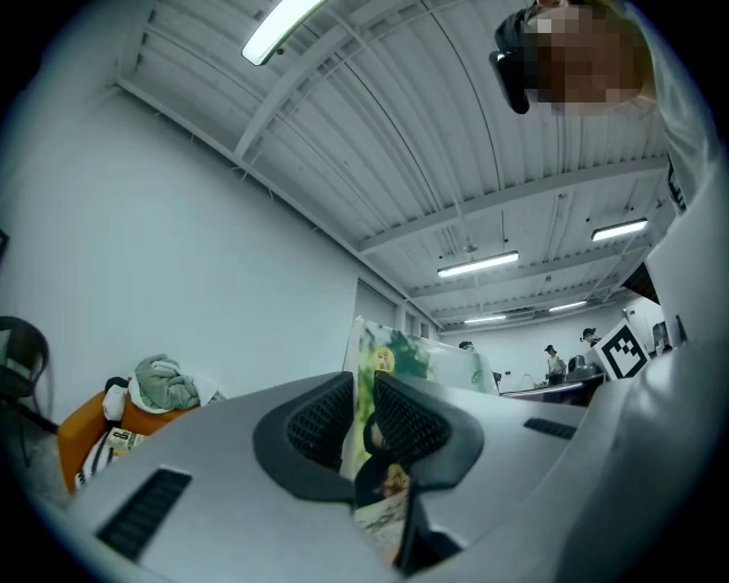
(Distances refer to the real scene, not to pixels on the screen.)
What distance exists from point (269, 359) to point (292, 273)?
0.917 metres

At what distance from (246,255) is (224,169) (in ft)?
3.286

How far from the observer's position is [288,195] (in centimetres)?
169.7

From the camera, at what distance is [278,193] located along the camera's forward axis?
1.668m

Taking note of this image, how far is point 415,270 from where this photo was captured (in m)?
3.154

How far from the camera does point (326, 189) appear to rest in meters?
1.827

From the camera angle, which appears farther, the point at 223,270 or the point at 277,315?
the point at 277,315

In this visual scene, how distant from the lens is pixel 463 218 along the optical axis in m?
1.659

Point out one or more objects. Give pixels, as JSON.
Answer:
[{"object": "cover", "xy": [387, 363]}]

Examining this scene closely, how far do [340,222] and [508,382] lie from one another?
6.147 metres

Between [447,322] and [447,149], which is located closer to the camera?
[447,149]

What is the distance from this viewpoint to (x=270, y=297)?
1584mm

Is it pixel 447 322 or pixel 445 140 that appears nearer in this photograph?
pixel 445 140

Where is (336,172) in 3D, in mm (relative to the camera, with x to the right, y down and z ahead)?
(-252, -1224, 1628)

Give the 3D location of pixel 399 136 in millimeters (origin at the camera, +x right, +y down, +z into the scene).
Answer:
(341, -1330, 1206)

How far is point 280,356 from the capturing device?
5.039 feet

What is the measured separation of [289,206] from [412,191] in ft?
4.820

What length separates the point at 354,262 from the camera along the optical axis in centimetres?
278.0
